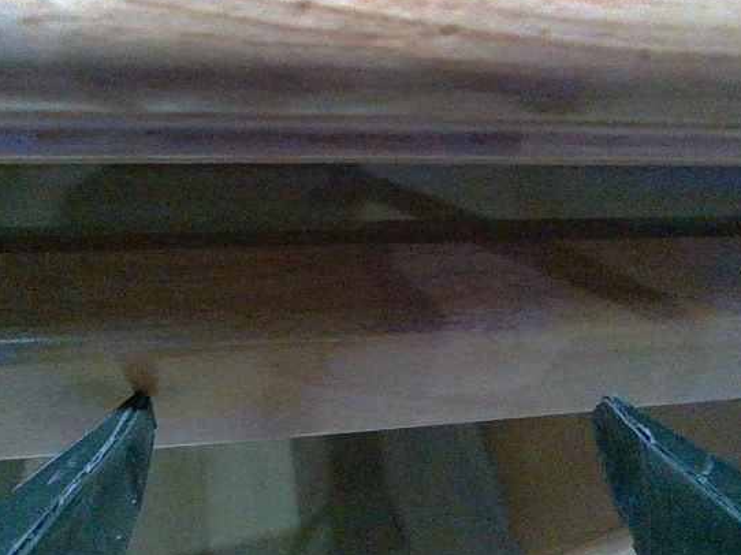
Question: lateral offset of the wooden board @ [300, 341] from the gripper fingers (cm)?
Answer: 1.2 centimeters left.

